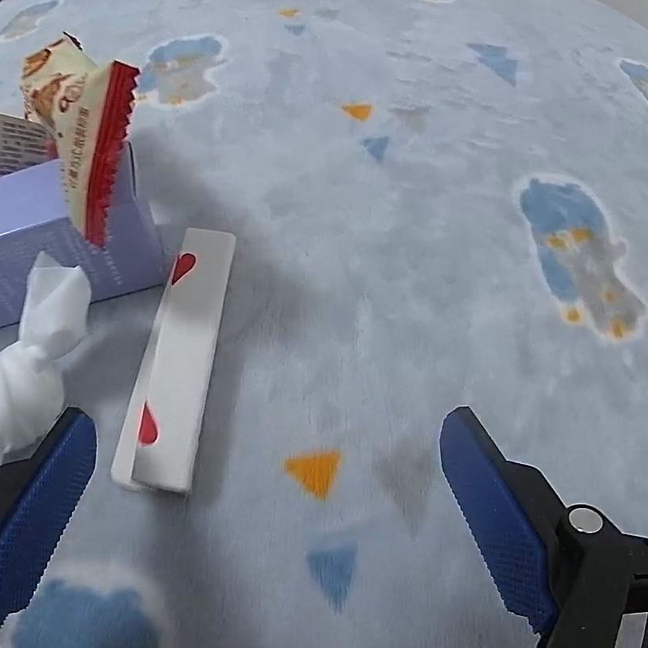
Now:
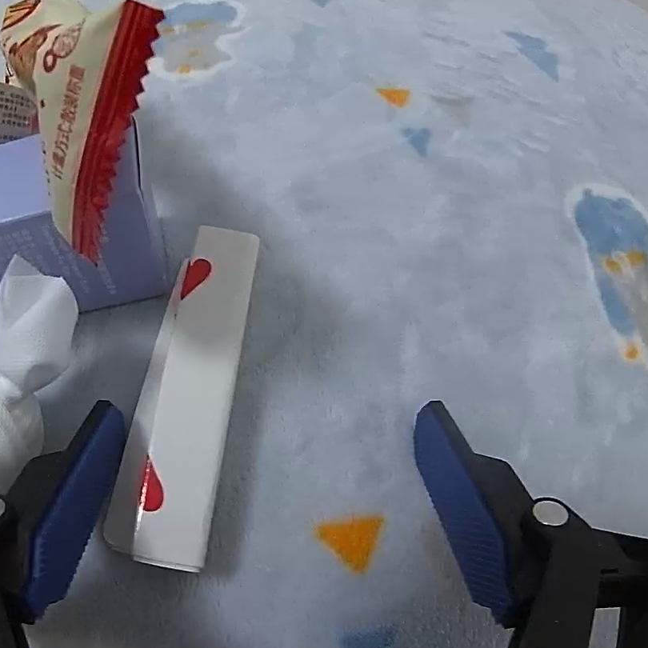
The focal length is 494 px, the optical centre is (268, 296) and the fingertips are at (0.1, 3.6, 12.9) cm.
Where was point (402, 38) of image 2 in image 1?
[368, 59]
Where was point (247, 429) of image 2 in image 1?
[227, 383]
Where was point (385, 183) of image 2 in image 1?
[346, 186]
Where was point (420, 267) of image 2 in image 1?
[374, 252]
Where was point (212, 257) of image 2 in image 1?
[196, 251]
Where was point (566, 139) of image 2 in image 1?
[517, 136]
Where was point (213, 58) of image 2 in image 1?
[201, 89]
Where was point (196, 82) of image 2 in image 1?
[187, 110]
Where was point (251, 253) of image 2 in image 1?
[228, 247]
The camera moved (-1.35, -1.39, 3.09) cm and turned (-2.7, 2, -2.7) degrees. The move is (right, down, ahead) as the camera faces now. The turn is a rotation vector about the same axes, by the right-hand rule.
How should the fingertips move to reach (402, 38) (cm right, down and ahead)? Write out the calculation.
Same point in image 1: (368, 59)
Lens distortion: too large to triangulate
Estimated depth ≈ 22.7 cm
Right of the camera ≈ 7.0 cm
Down from the camera ≈ -13.5 cm
From the fingertips = (right, down, depth) − fingertips = (7.0, -13.5, 22.7) − (0.1, 3.6, 12.9) = (6.9, -17.1, 9.8) cm
Would closing now pinch that exact spot? no
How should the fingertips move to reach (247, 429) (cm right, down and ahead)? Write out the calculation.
Same point in image 1: (227, 383)
Lens distortion: small
With the camera's turn undone = (227, 383) rotated by (2.7, -2, 2.7) degrees = (206, 357)
Disparity in y = 357 − 429 = -72 px
Pixels from centre = 357 − 296 = 61 px
Depth = (focal length × move down − pixels from centre × move ahead) / disparity = (494 × (-1.39) − 61 × 3.09) / (-72) = (-686.66 − 188.49) / (-72) = -875.15 / (-72) = 12.2 cm
Right of the camera = (x − centre x) × depth / focal length = (247 − 268) × 12.2 / 494 = -0.5 cm
Down from the camera = (y − centre y) × depth / focal length = (429 − 296) × 12.2 / 494 = 3.3 cm
From the fingertips = (right, down, depth) − fingertips = (-0.5, 3.3, 12.2) − (0.1, 3.6, 12.9) = (-0.6, -0.3, -0.7) cm
Would closing now pinch that exact spot? yes
